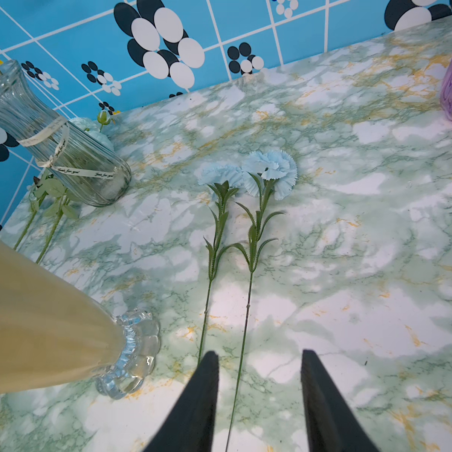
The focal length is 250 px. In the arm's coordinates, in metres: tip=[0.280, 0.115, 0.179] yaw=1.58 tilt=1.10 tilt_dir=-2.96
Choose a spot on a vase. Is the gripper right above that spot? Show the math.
Vase: at (1, 101)
Where the gripper would land: (314, 392)
Gap right in the picture ≈ -0.336 m
Gap up in the picture ≈ 0.289 m
Picture right, in the arm's axes = (cos(yaw), sin(yaw)) = (cos(1.58), sin(1.58)) = (-0.009, 1.000)
Picture up, in the arm's axes = (-sin(yaw), cos(yaw)) = (-1.000, -0.009)
Move = gap right · picture right + gap up · picture up = -0.336 · (-0.009, 1.000) + 0.289 · (-1.000, -0.009) = (-0.286, -0.339) m
New position = tip + move = (0.280, 0.115) + (-0.286, -0.339) = (-0.006, -0.224) m
Distance to move = √((-0.286)² + (-0.339)²) = 0.444 m
Lined up (within 0.02 m)? 0.444 ≥ 0.02, so no
